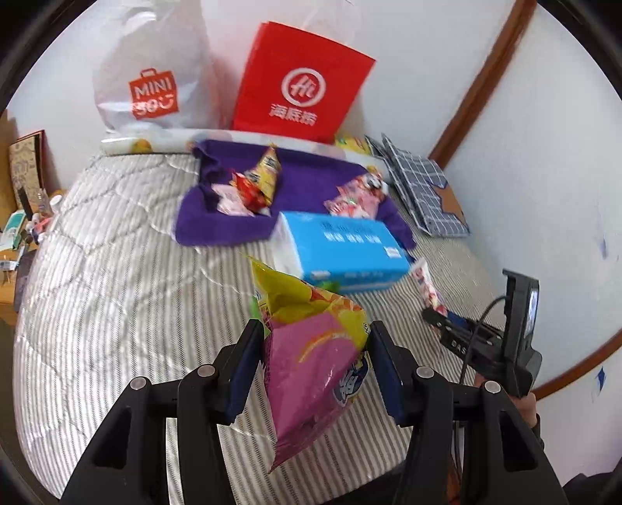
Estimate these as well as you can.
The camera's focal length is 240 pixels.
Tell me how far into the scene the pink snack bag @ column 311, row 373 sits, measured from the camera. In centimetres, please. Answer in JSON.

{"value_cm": 8.2}

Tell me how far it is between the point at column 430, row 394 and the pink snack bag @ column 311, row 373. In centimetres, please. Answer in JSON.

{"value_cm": 4.3}

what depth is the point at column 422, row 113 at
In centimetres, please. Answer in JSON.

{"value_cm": 59.9}

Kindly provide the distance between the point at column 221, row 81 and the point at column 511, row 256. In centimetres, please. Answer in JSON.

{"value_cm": 89.0}

